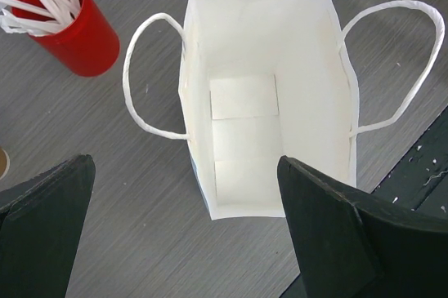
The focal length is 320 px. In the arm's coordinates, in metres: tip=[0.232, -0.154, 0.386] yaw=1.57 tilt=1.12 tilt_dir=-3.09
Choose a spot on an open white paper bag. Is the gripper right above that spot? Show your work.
Open white paper bag: at (265, 46)
Going straight down, the gripper lands at: (201, 178)
Offset right in the image ≈ 0.076 m
Offset up in the image ≈ 0.173 m
Image right, in the arm's axes = (cos(yaw), sin(yaw)) = (cos(1.57), sin(1.57)) = (0.001, 1.000)
Image up, in the arm's axes = (-sin(yaw), cos(yaw)) = (-1.000, 0.001)
Move = offset right · image right + offset up · image up = 0.076 · (0.001, 1.000) + 0.173 · (-1.000, 0.001) = (-0.173, 0.076) m
New position = tip + move = (0.232, -0.154) + (-0.173, 0.076) = (0.059, -0.078) m
Length of the move = √((-0.173)² + 0.076²) = 0.189 m
Lined up (within 0.02 m)? 0.189 ≥ 0.02, so no
